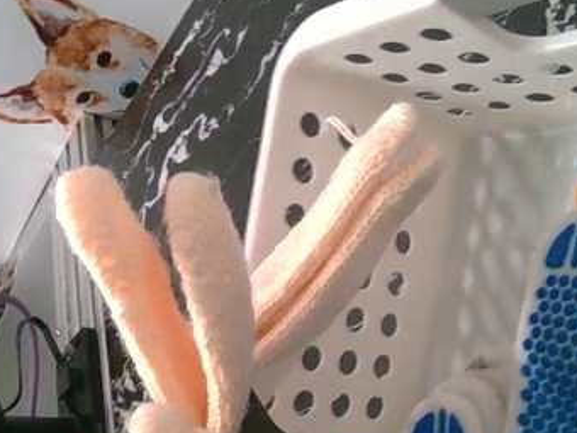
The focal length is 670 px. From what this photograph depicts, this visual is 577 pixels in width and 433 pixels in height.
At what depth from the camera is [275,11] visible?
38.9 centimetres

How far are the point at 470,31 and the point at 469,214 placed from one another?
0.277 ft

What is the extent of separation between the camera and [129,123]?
1.758ft

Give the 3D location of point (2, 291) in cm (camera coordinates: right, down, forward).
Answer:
(-33.4, 8.6, 74.4)

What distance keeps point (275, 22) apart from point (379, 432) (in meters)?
0.24

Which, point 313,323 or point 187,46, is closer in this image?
point 313,323

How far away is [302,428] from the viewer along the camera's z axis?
0.709 ft

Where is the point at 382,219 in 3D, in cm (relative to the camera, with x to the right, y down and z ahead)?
(1.7, 0.1, 12.9)

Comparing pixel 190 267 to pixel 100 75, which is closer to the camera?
pixel 190 267

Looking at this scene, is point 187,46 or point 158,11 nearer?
point 187,46

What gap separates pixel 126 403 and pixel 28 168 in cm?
32.5

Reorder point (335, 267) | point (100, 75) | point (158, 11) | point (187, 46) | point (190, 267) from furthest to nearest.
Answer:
1. point (100, 75)
2. point (158, 11)
3. point (187, 46)
4. point (335, 267)
5. point (190, 267)

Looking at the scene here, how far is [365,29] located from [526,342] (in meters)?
0.10

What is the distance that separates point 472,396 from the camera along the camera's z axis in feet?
0.68

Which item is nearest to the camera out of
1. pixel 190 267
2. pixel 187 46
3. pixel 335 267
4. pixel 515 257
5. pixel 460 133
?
pixel 190 267

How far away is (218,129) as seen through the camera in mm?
416

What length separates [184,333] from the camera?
103mm

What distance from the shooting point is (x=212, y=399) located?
9.9 cm

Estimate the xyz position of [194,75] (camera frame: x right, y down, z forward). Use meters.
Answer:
(-0.064, -0.094, 0.459)

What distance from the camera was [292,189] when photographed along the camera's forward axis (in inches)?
8.51

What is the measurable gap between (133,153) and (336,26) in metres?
0.35

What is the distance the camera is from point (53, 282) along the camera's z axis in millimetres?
611

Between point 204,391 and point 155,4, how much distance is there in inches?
19.91
